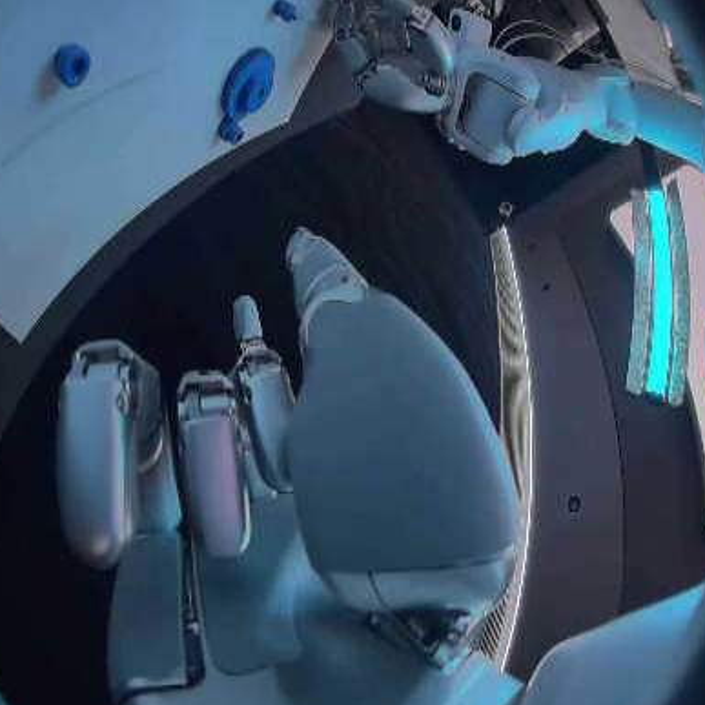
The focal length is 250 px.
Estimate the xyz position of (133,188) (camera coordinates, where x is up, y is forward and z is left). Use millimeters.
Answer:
(107, 127, 170)

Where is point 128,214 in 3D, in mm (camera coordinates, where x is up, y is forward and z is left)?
(97, 139, 187)

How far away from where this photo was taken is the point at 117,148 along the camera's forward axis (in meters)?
0.088

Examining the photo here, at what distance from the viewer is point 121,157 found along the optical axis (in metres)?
0.096

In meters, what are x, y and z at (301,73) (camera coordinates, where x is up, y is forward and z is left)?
(0.287, 0.232, 0.054)

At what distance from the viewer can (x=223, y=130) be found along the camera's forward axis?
0.591ft

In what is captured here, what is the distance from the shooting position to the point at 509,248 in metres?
1.951

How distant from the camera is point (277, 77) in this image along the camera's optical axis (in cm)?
19.9

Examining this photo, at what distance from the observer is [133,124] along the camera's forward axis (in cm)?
8.9

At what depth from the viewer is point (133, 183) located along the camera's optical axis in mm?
124

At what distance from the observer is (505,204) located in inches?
81.65

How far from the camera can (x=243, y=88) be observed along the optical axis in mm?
154
